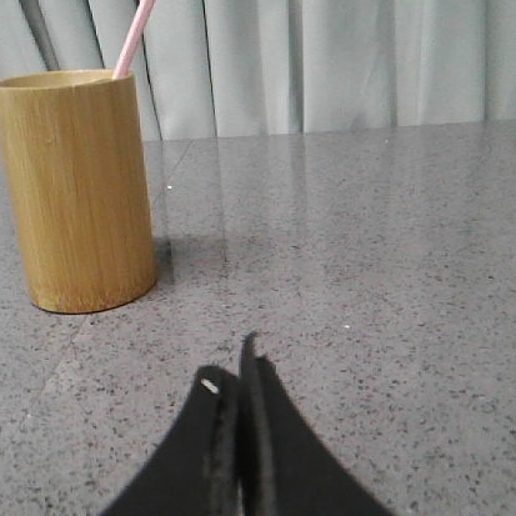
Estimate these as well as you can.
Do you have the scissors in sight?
no
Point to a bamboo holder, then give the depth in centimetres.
column 75, row 189, 33.3 centimetres
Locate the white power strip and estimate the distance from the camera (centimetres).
I can't spot any white power strip.
